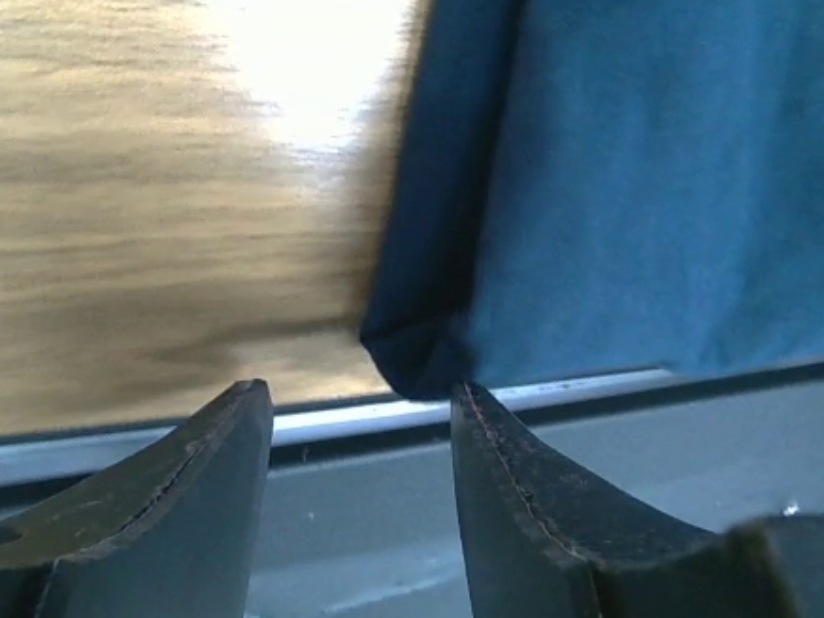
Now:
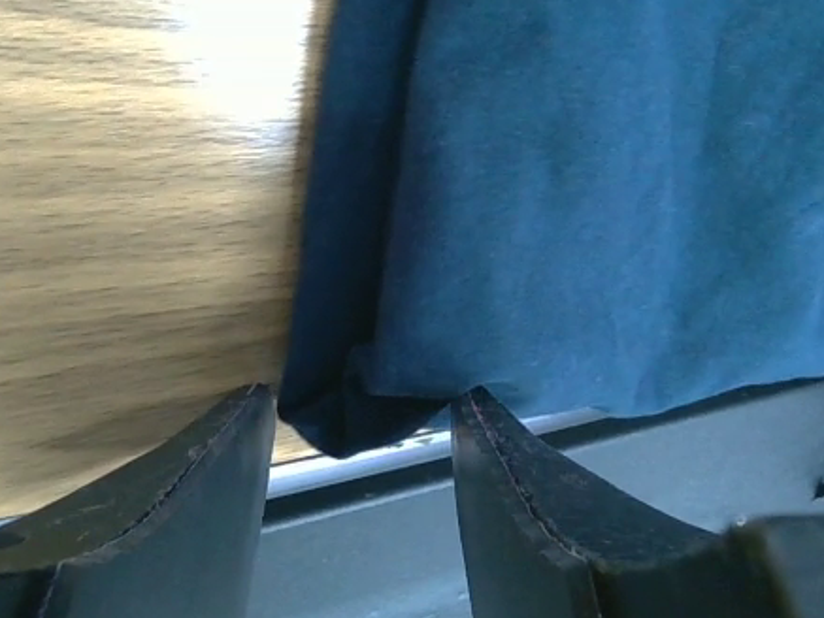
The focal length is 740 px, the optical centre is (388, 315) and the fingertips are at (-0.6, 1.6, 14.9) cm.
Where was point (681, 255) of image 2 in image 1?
[754, 215]
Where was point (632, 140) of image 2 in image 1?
[722, 91]
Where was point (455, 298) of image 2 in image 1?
[550, 228]
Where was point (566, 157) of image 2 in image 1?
[663, 101]
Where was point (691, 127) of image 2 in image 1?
[771, 86]
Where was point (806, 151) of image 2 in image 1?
out of view
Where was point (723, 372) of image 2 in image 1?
[786, 337]
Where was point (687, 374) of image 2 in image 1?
[750, 336]
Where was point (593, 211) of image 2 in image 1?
[681, 161]
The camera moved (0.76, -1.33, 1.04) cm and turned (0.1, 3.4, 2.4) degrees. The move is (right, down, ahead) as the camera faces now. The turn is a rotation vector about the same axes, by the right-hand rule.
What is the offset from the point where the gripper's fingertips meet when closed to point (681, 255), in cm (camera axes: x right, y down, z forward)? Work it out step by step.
Match in image 1: (754, 215)
Lens distortion: small
With the camera's turn undone = (754, 215) rotated by (-0.1, -3.4, -2.4) degrees = (696, 205)
Parallax in y = 205 − 255 = -50 px
Pixels from centre = 205 − 315 = -110 px
Depth = (focal length × move down − pixels from centre × move ahead) ÷ parallax = (740 × (-1.33) − (-110) × 1.04) ÷ (-50) = (-984.2 − (-114.4)) ÷ (-50) = -869.8 ÷ (-50) = 17.4 cm
Right of the camera = (x − centre x) × depth ÷ focal length = (681 − 388) × 17.4 ÷ 740 = 6.9 cm
Down from the camera = (y − centre y) × depth ÷ focal length = (255 − 315) × 17.4 ÷ 740 = -1.4 cm
From the fingertips = (right, down, depth) − fingertips = (6.9, -1.4, 17.4) − (-0.6, 1.6, 14.9) = (7.5, -3.0, 2.5) cm
Between the fingers? no
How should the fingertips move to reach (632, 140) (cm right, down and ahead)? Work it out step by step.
Match in image 1: (722, 91)
Lens distortion: small
With the camera's turn undone = (722, 91) rotated by (-0.1, -3.4, -2.4) degrees = (661, 85)
Parallax in y = 85 − 140 = -55 px
Pixels from centre = 85 − 315 = -230 px
Depth = (focal length × move down − pixels from centre × move ahead) ÷ parallax = (740 × (-1.33) − (-230) × 1.04) ÷ (-55) = (-984.2 − (-239.2)) ÷ (-55) = -745 ÷ (-55) = 13.5 cm
Right of the camera = (x − centre x) × depth ÷ focal length = (632 − 388) × 13.5 ÷ 740 = 4.5 cm
Down from the camera = (y − centre y) × depth ÷ focal length = (140 − 315) × 13.5 ÷ 740 = -3.2 cm
From the fingertips = (right, down, depth) − fingertips = (4.5, -3.2, 13.5) − (-0.6, 1.6, 14.9) = (5.1, -4.8, -1.4) cm
Between the fingers? no
